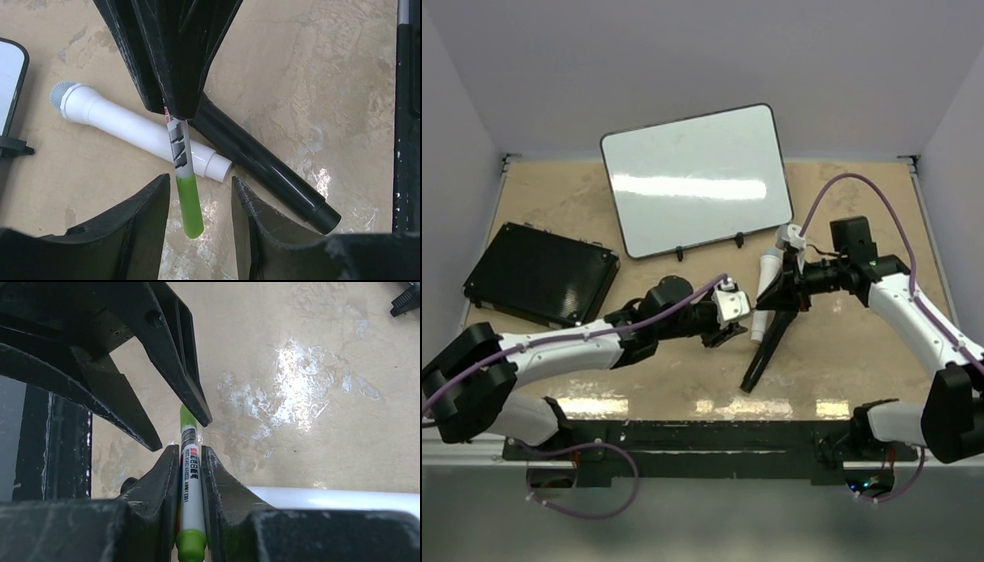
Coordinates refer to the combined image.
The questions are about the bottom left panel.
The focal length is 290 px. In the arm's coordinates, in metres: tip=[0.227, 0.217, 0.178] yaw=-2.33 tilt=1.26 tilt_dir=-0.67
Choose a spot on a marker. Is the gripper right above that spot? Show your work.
Marker: pixel (190, 483)
Where the gripper would land: (191, 452)
Error right in the picture ≈ 0.008 m
Error up in the picture ≈ -0.020 m
Picture right, in the arm's axes = (cos(yaw), sin(yaw)) = (cos(-2.33), sin(-2.33)) = (-0.688, -0.725)
Picture up, in the arm's axes = (-sin(yaw), cos(yaw)) = (0.725, -0.688)
Move = error right × picture right + error up × picture up = 0.008 × (-0.688, -0.725) + (-0.020) × (0.725, -0.688) = (-0.020, 0.008) m
New position = tip + move = (0.227, 0.217) + (-0.020, 0.008) = (0.207, 0.225) m
Length of the move = √((-0.020)² + 0.008²) = 0.022 m
Lined up (within 0.02 m)? 0.022 ≥ 0.02, so no
